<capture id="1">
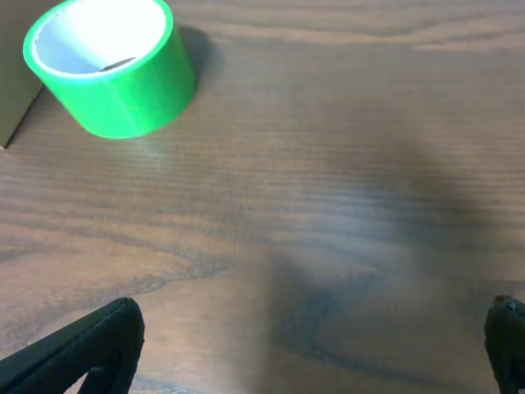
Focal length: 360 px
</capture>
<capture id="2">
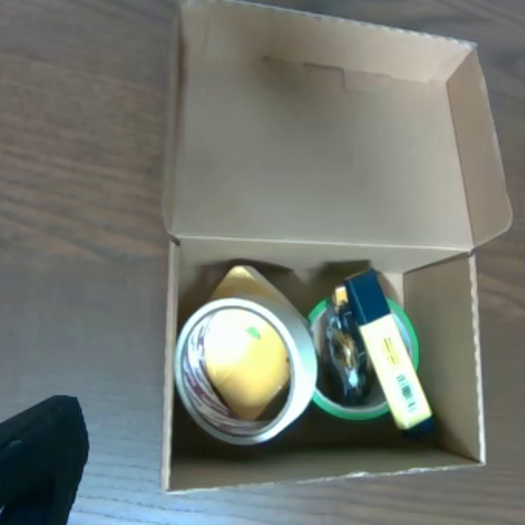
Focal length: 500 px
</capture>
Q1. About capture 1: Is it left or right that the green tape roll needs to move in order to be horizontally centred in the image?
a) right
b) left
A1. a

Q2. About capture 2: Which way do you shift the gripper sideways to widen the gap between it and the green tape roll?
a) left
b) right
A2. a

